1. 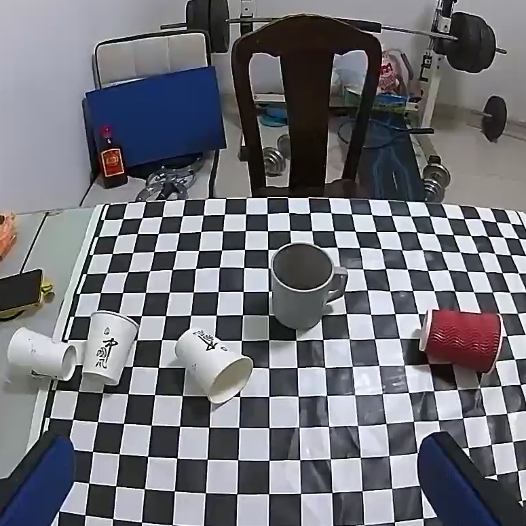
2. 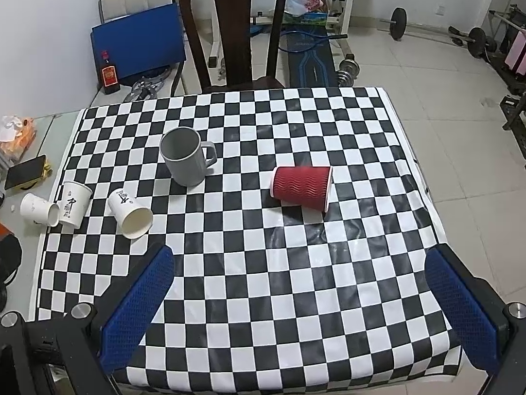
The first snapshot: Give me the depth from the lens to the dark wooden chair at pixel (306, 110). 1.055 meters
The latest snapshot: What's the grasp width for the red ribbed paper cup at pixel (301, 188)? 0.074 meters
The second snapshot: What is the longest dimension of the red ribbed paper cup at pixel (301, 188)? 0.108 meters
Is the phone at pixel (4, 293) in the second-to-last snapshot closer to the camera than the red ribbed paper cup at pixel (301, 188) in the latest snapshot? Nope
